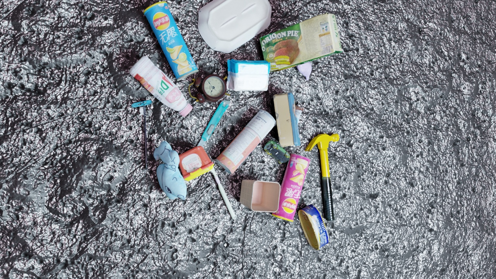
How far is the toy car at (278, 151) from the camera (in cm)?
115.1
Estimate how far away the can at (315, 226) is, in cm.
118.3
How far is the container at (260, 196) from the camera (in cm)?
108.8
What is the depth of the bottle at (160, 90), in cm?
100.7
